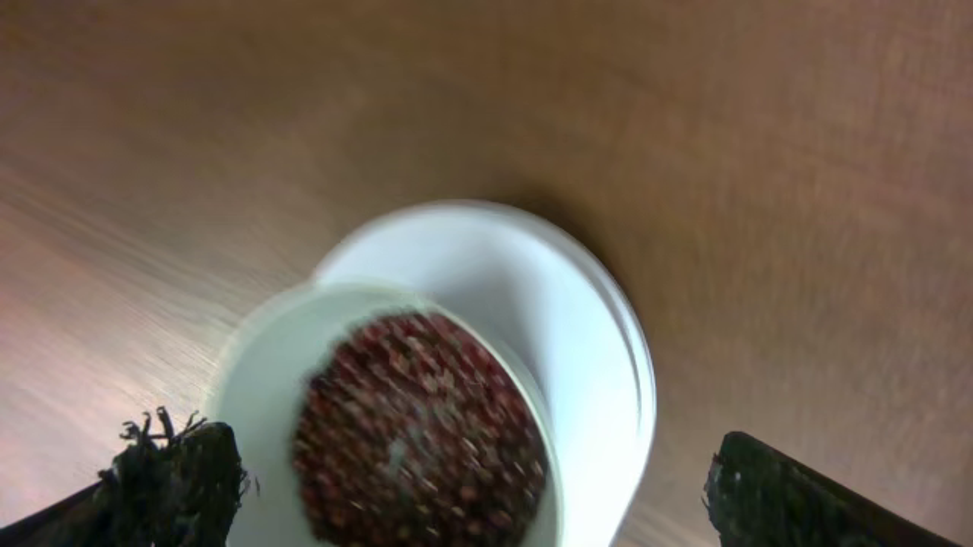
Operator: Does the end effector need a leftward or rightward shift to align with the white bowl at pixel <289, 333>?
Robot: left
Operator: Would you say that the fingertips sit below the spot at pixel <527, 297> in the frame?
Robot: yes
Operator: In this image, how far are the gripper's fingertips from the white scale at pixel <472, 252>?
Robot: 9.0 cm
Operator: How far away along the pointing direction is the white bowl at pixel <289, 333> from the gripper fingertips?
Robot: 7.4 cm
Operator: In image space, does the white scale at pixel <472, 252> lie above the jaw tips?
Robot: yes
